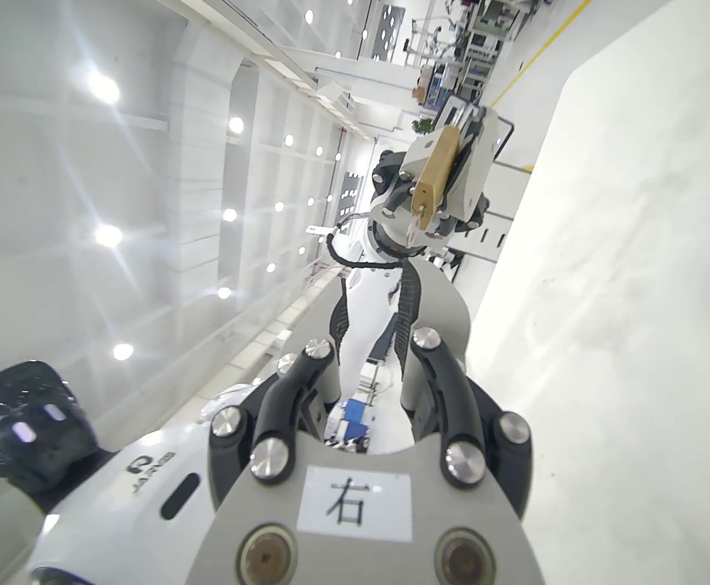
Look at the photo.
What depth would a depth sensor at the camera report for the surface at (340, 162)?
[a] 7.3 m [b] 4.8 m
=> a
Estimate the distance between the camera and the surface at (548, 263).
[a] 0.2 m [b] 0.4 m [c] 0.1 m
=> b
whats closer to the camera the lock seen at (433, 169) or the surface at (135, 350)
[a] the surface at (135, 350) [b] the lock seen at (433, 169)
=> b
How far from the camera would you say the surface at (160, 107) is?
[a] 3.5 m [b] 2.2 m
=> a
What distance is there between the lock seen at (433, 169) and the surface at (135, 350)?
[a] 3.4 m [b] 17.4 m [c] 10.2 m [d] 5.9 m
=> d
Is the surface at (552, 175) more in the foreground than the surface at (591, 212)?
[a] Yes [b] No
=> b
